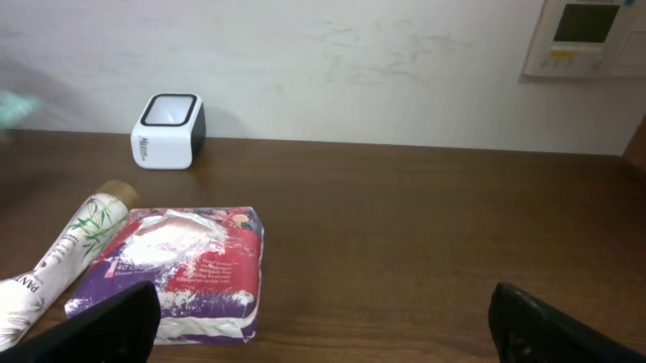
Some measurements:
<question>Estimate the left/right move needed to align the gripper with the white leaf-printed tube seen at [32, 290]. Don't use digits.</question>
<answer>Twenty-three centimetres left.</answer>
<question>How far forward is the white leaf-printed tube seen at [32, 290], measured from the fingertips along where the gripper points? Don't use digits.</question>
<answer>Thirteen centimetres.</answer>
